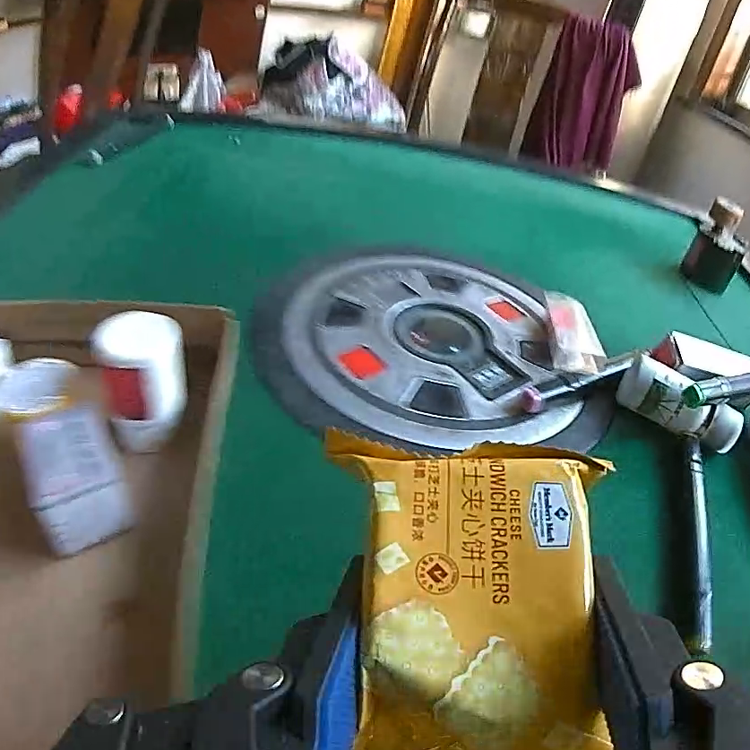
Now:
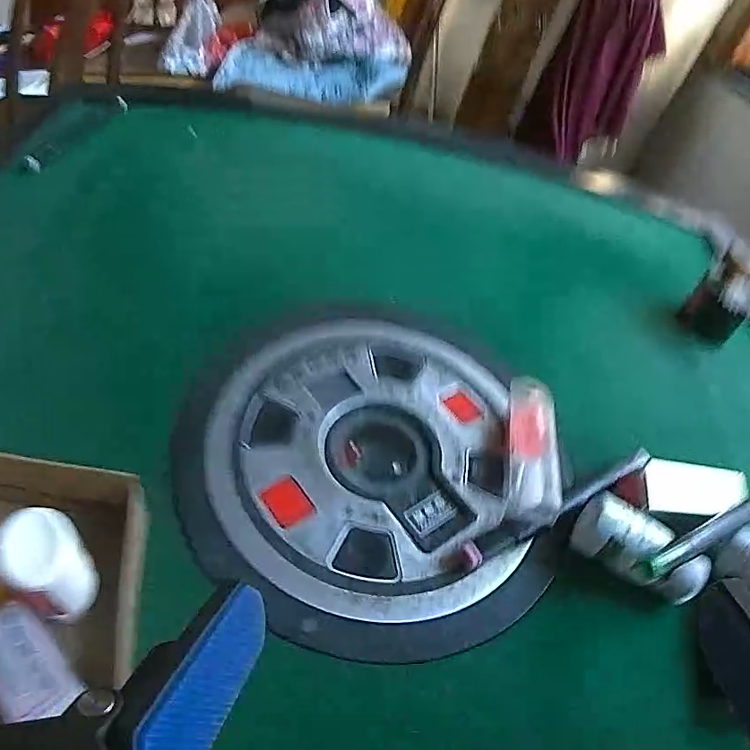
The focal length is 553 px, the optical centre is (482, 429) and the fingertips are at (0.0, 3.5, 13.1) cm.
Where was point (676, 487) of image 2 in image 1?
[704, 356]
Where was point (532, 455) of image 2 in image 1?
[573, 334]
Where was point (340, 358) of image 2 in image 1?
[395, 276]
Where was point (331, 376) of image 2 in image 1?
[390, 286]
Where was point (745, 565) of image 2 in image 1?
out of view
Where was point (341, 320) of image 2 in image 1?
[390, 254]
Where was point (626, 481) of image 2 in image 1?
[660, 351]
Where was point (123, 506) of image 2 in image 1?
[217, 336]
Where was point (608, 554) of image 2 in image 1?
[653, 402]
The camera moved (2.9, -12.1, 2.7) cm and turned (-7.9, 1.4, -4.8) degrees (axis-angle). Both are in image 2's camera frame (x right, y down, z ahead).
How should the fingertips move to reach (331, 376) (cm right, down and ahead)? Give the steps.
Match in image 1: (390, 286)
Lens distortion: small
Corrected for the turn = (390, 286) rotated by (7.9, -1.4, 4.8) degrees = (388, 192)
Parallax in y = 192 - 376 = -184 px
Pixels from centre = 192 - 429 = -237 px
Depth = (focal length * move down - pixels from centre * move ahead) / parallax = (553 * (-12.1) - (-237) * 2.7) / (-184) = (-6691.3 - (-639.9)) / (-184) = -6051.4 / (-184) = 32.9 cm
Right of the camera: about -9.2 cm
Down from the camera: about -3.2 cm
Offset = (right, down, depth) - fingertips = (-9.2, -3.2, 32.9) - (0.0, 3.5, 13.1) = (-9.2, -6.7, 19.8) cm
Between the fingers? no
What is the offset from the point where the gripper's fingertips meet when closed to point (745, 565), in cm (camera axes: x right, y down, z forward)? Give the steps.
Match in image 1: out of view, so can't triangulate
Estimated depth: about 30.1 cm
Right of the camera: about 16.0 cm
Down from the camera: about 8.3 cm
Offset = (right, down, depth) - fingertips = (16.0, 8.3, 30.1) - (0.0, 3.5, 13.1) = (16.0, 4.8, 17.0) cm
Between the fingers? no
